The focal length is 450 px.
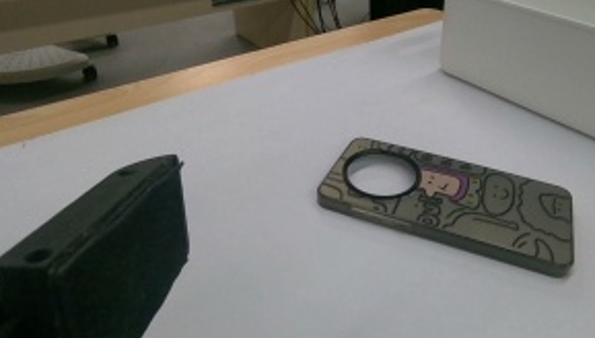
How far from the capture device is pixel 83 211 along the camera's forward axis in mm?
73

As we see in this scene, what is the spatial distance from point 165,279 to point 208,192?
0.237 meters

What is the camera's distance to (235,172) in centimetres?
33.9

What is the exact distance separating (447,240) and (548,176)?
0.383 feet

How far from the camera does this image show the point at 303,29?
5.793 ft

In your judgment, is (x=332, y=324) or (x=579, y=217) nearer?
(x=332, y=324)

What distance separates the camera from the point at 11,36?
4.161 feet

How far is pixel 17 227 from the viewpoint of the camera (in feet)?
0.988

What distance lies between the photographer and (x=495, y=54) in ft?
1.301

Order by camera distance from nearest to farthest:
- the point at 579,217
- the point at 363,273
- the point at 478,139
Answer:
the point at 363,273, the point at 579,217, the point at 478,139

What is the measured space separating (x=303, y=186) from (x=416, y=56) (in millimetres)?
265

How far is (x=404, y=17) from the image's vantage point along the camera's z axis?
0.663 meters

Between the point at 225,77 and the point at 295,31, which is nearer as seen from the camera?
the point at 225,77

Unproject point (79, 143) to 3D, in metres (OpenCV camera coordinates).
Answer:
(-0.172, -0.021, 0.376)

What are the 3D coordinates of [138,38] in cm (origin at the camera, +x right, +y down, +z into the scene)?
(-74.6, -62.5, 218.7)

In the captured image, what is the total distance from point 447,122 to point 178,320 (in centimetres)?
26.9

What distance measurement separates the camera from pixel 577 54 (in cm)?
33.4

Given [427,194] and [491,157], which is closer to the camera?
[427,194]

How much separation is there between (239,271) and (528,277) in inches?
6.58

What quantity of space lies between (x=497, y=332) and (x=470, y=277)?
0.036 meters

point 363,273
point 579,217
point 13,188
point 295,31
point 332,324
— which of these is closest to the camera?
point 332,324

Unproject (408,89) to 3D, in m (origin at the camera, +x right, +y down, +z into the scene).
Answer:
(0.112, -0.079, 0.435)

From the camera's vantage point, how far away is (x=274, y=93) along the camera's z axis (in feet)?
1.433
